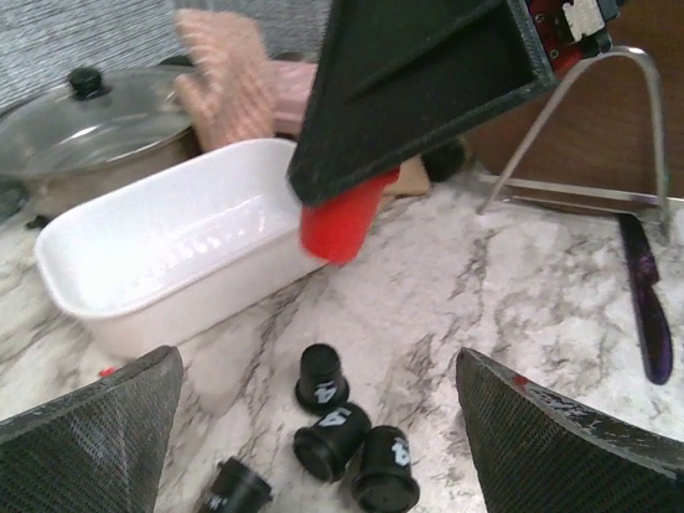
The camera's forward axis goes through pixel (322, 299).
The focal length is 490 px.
In inches, what is the displacement from the camera's optical center to the bright red plastic capsule? Use the axes x right, y down, z forward. (0.3, -1.0, 6.7)
